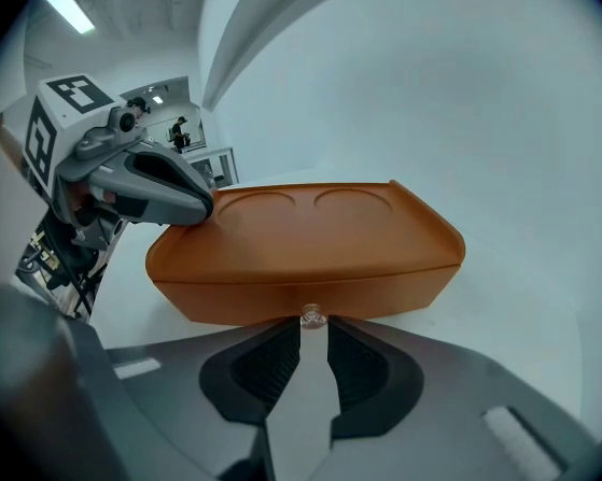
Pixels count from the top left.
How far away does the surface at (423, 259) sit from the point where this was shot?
10.3 centimetres
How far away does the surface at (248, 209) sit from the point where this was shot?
15.2 centimetres
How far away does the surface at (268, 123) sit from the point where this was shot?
72.1 centimetres
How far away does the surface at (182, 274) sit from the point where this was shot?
11.2 centimetres
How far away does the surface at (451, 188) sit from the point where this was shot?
22.3 centimetres
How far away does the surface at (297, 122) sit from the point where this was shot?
53.2 centimetres
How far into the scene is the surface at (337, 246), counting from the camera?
11.7 centimetres
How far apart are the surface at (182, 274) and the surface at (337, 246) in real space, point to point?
12.1 centimetres
